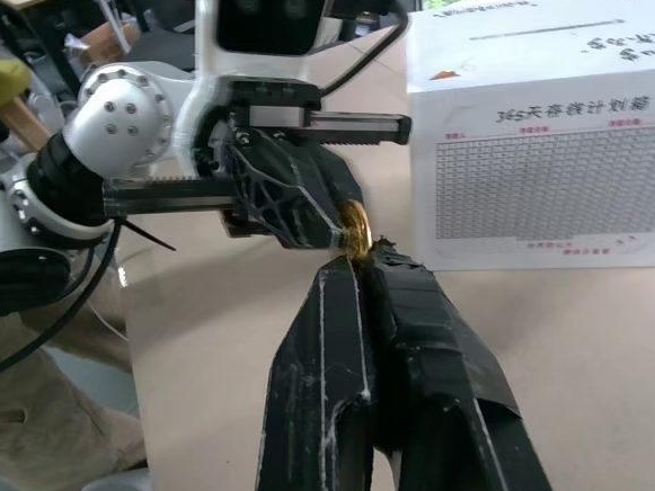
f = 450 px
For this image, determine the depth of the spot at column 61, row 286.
0.287 meters

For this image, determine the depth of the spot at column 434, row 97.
0.246 meters

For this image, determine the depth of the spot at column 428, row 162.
0.272 meters

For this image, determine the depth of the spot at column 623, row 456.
0.228 meters

